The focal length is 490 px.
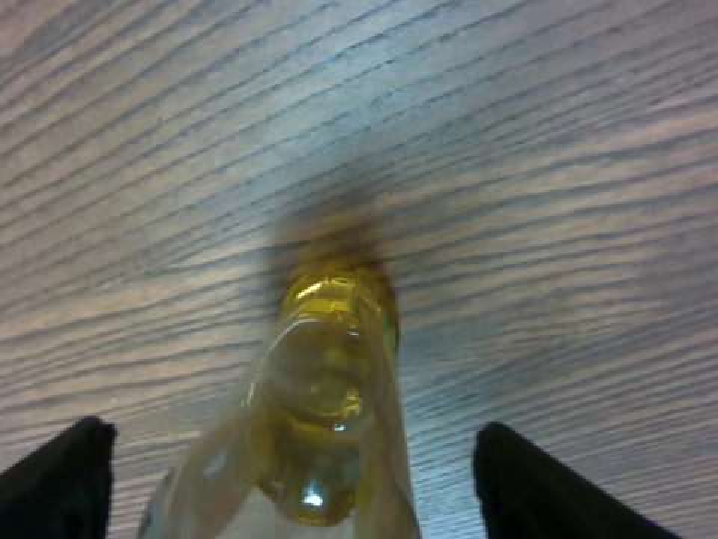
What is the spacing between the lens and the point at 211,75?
0.172 metres

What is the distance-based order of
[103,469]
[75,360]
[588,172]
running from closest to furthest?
[103,469], [588,172], [75,360]

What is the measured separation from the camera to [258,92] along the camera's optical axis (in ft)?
0.567

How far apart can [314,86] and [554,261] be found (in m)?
0.106

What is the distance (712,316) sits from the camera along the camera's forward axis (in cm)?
18.4

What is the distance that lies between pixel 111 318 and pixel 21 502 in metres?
0.144

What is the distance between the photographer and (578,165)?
0.175m

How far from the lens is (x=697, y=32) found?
0.166 meters

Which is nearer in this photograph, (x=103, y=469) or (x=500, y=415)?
(x=103, y=469)

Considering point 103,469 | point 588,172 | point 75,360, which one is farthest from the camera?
point 75,360

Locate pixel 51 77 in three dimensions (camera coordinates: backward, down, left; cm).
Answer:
(-17.3, -7.4, 11.8)

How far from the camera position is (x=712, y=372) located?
0.188 m

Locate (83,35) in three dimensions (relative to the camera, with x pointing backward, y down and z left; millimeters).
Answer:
(-170, -88, 103)

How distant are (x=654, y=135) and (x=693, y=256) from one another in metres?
0.044

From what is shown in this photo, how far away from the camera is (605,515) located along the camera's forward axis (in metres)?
0.064

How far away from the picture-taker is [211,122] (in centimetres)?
17.5

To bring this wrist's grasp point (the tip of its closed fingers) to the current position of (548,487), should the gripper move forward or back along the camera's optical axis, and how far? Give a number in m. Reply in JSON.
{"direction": "back", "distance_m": 0.023}

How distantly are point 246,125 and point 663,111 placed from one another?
0.142 m

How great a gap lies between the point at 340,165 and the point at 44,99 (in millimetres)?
119

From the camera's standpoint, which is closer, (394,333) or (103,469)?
(103,469)

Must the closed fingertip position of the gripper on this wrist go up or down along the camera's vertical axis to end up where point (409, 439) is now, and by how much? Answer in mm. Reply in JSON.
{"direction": "down", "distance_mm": 34}

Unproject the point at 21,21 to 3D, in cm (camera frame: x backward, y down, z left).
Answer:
(-17.0, -9.4, 12.8)

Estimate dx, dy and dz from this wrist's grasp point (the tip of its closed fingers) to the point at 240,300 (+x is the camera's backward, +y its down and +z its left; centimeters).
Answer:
(-9.4, -2.2, 3.7)

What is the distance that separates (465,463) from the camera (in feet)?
0.653

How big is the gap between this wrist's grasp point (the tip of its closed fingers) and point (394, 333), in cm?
9.2
